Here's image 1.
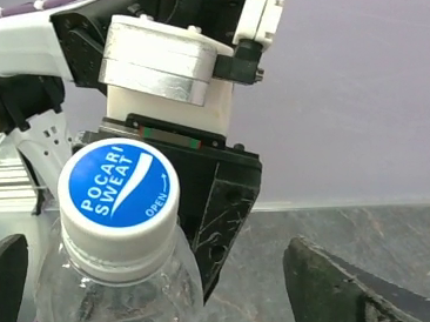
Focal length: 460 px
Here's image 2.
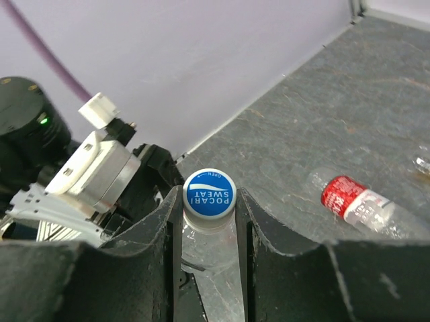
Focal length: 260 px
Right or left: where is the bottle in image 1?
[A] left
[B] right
A

